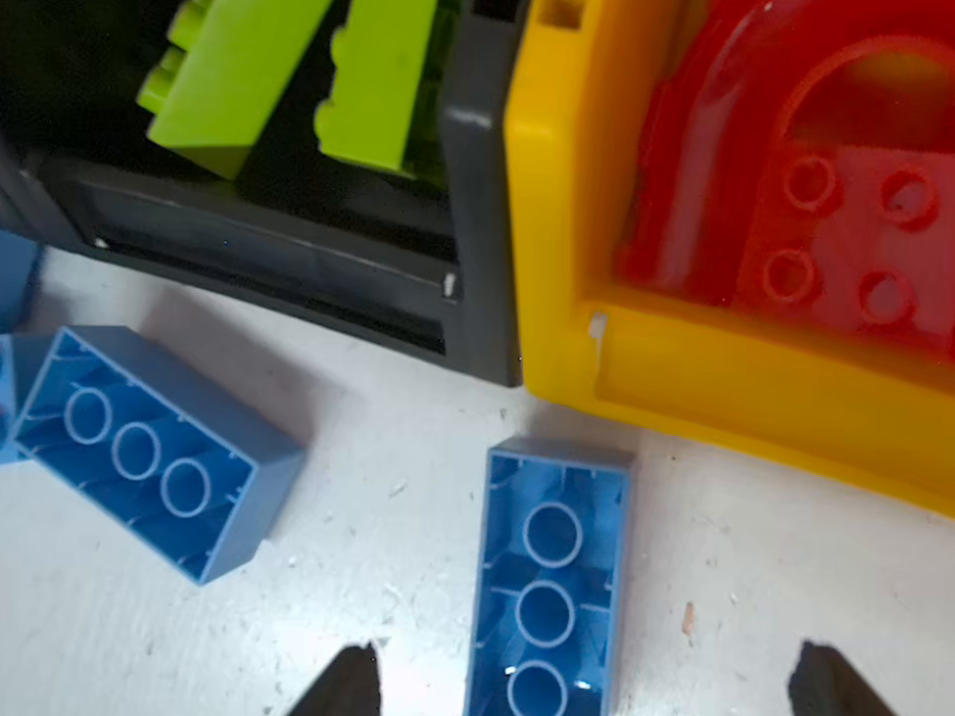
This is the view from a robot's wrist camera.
What's the physical length of the blue lego at (142, 435)? 6.9 cm
From this vantage point, how far off is the blue lego at (142, 435)? 17.2 cm
